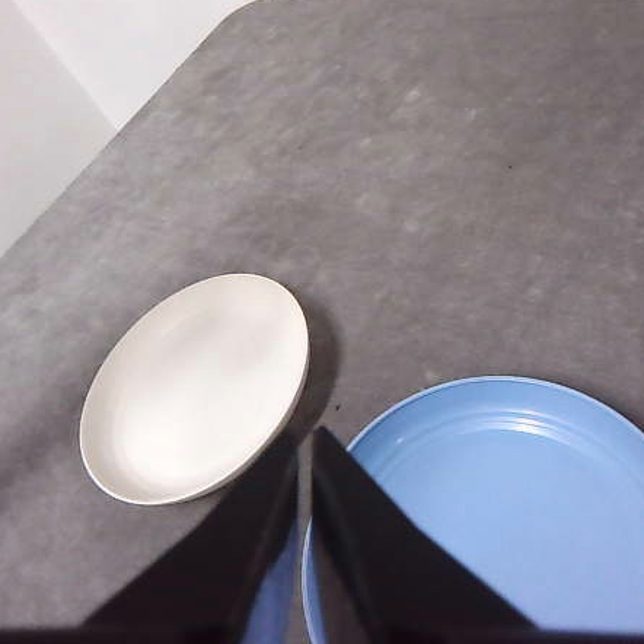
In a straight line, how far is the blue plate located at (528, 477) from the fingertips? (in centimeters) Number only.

28.3

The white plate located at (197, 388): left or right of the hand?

left

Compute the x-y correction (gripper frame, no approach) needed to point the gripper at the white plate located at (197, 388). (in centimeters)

left: 8.2 / down: 18.5

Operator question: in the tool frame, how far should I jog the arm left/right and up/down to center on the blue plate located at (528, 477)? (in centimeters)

right: 12.5 / down: 15.7

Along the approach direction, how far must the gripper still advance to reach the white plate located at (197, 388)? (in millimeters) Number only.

349

